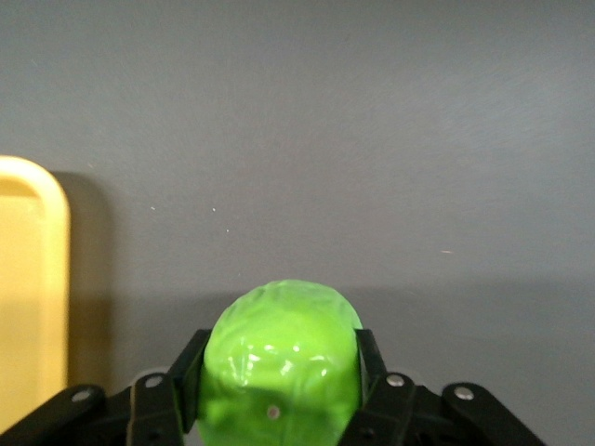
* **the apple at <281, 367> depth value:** 0.132 m
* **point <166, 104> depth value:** 0.254 m
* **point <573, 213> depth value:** 0.256 m
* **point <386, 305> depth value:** 0.257 m
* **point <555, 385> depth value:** 0.258 m
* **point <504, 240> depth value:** 0.256 m
